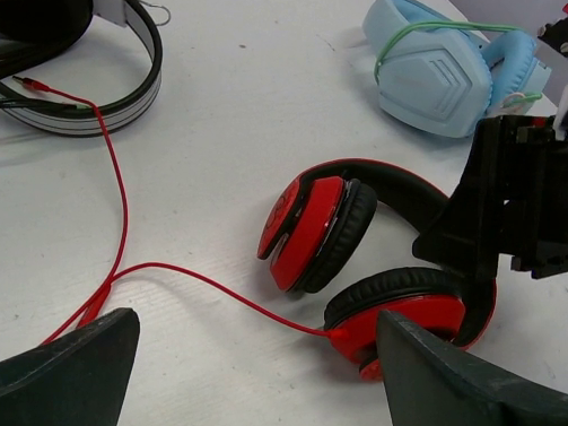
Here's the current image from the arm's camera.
Operator: If I push the headphones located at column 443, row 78 from its left side, will it move toward the centre or away from the centre of the photo?
Robot: Away from the centre.
Operator: If this photo were rotated 180 degrees, which would then sit nearer the top edge, the headphones or the black ear cup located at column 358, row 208?
Robot: The black ear cup.
Operator: Swiping the headphones away from the gripper: right or left, from the camera's view?
Robot: Right.
Operator: If a sensor reports each object's distance from the lens in meters, which reading would be higher, the headphones or the black ear cup?
Robot: The headphones.
